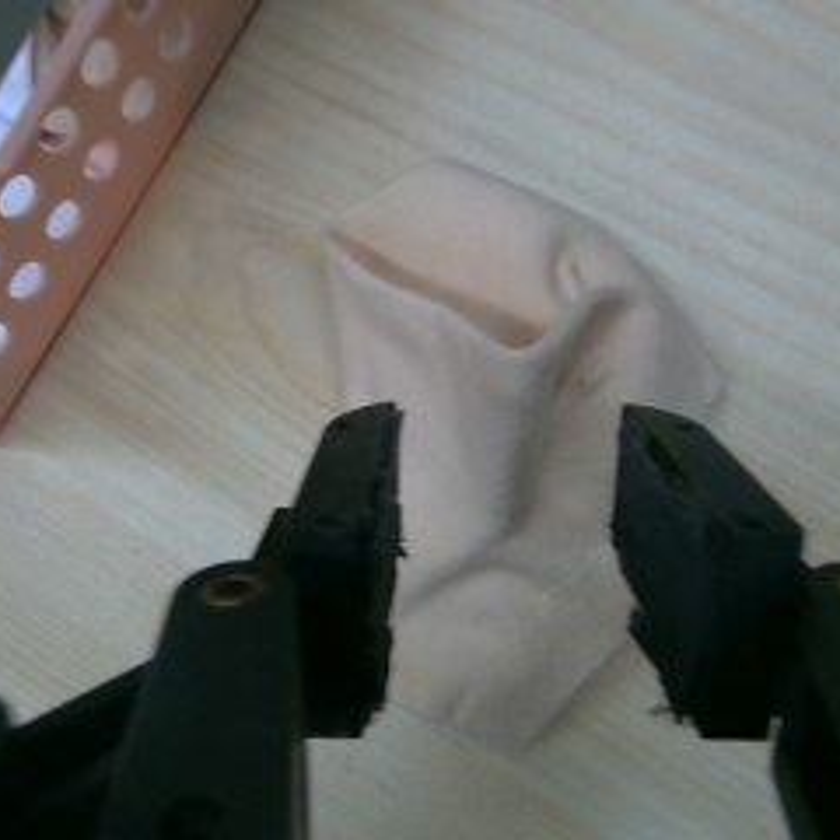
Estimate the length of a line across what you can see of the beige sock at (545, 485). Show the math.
Actual size ~ 11.4 cm
Endpoints: (499, 183), (576, 688)
Size in the image = sqrt((576 - 499)**2 + (688 - 183)**2) = 511 px
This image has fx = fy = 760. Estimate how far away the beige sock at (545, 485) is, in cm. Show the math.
Depth = focal length * actual size / size in the image = 760 * 11.4 / 511 = 17.0 cm
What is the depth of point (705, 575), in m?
0.074
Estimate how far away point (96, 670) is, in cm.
17.8
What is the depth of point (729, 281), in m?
0.168
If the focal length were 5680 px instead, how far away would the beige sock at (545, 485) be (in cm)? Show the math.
Depth = focal length * actual size / size in the image = 5680 * 11.4 / 511 = 126.7 cm
